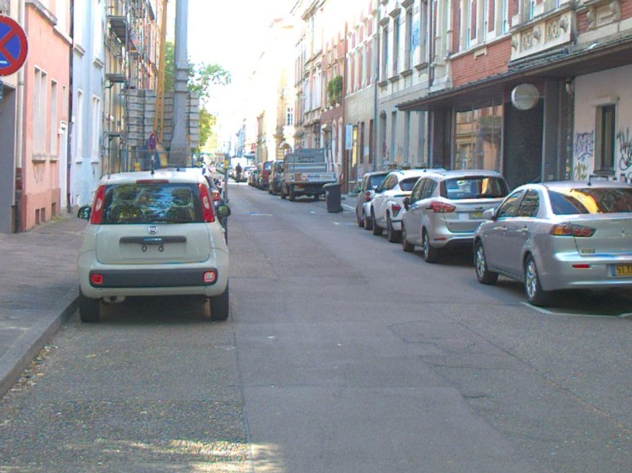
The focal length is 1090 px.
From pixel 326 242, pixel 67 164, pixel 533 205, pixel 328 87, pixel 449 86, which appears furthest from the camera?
pixel 328 87

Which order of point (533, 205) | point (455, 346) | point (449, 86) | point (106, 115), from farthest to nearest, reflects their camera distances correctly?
1. point (106, 115)
2. point (449, 86)
3. point (533, 205)
4. point (455, 346)

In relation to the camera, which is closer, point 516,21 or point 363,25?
point 516,21

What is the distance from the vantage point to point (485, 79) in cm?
3182

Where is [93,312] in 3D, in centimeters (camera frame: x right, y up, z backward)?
(-233, -77, -1135)

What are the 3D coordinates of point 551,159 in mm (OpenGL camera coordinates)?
(5207, 1654, -24822)

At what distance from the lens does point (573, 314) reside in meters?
13.1

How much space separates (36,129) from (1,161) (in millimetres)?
2151

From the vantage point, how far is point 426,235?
20.5 metres

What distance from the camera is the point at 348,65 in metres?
61.7

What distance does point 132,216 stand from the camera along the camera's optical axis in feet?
37.1

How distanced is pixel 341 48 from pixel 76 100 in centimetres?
3419

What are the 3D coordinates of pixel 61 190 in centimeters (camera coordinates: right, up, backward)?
(-695, 118, -2933)

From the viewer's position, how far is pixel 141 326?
11.1m

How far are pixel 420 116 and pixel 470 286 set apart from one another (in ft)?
85.5

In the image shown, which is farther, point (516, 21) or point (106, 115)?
point (106, 115)

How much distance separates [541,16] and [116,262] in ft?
57.0

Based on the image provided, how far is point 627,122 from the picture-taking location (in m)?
21.3

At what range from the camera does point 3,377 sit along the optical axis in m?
7.88

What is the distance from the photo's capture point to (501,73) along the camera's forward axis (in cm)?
2568

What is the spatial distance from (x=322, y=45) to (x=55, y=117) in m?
47.6

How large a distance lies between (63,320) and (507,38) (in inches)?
829

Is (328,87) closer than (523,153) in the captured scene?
No
